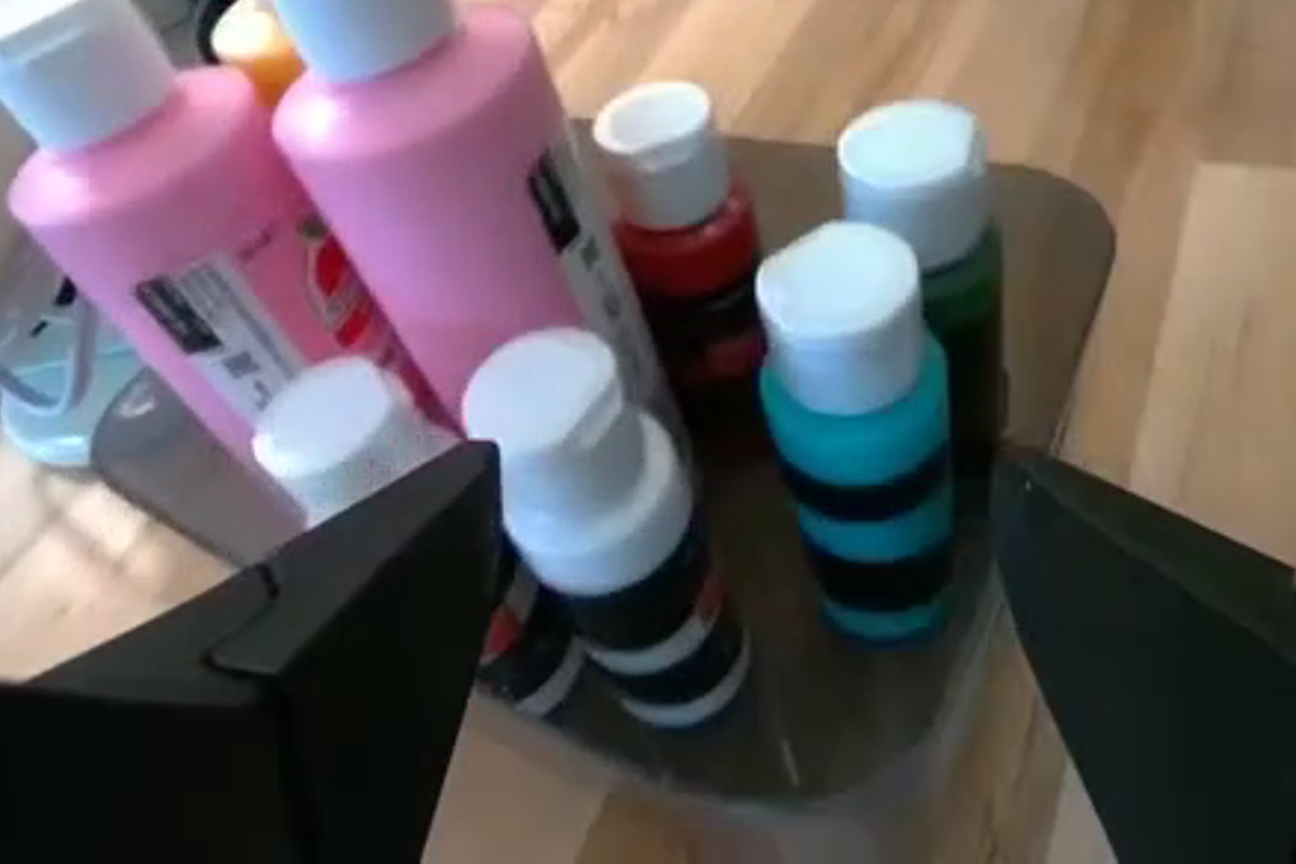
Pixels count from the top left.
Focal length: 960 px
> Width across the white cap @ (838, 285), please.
2.4 centimetres, roughly.
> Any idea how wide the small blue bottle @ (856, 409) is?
Just about 3.1 centimetres.
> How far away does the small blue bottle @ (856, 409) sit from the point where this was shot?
Depth: 16.2 centimetres.
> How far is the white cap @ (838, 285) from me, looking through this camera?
Depth: 15.3 centimetres.
